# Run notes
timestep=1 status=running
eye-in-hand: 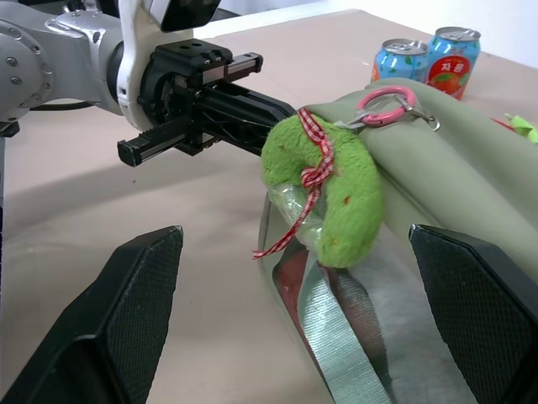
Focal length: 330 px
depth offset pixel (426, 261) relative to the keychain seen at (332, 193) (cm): -4.6
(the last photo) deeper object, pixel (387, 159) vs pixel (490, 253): pixel (387, 159)
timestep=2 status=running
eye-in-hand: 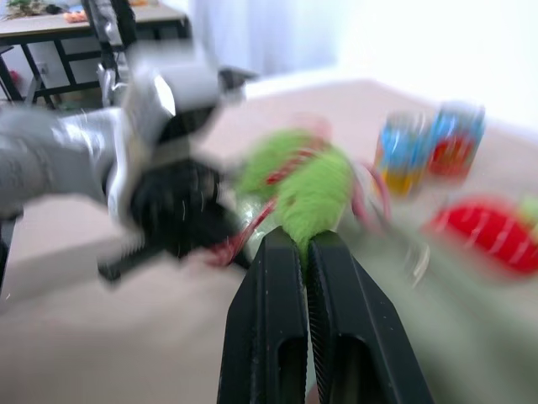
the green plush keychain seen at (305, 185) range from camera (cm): 10.3
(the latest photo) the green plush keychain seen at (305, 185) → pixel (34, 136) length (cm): 20.9
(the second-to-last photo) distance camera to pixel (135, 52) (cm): 18.1
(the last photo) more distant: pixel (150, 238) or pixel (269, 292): pixel (150, 238)
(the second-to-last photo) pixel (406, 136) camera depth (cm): 13.0
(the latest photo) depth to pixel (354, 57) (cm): 81.7
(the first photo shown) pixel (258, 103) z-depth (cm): 19.0
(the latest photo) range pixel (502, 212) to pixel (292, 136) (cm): 30.1
